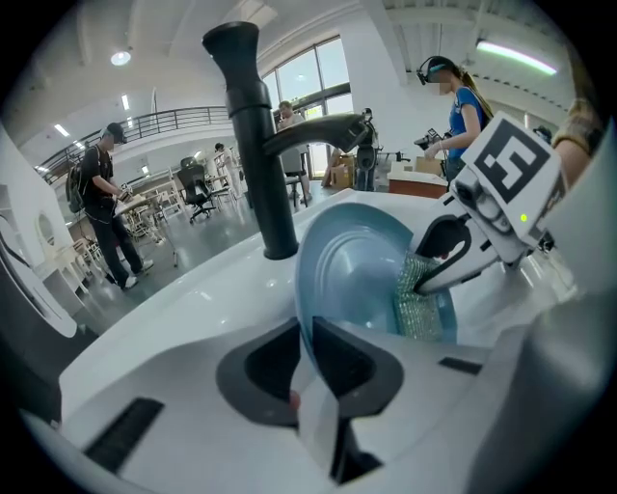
The picture puts pixel (201, 172) at a depth of 2.04m.
From where the picture was taken, pixel (308, 115) is about 3.42m away.
Of pixel (382, 155) and pixel (185, 263), the more distant from the viewpoint is pixel (382, 155).
The range from the camera to pixel (268, 128) is 0.11m.
Relative to the camera, pixel (390, 136) sits at a depth of 2.40m.
The 3D distance between pixel (268, 128) and pixel (382, 155) comes to 3.54m.
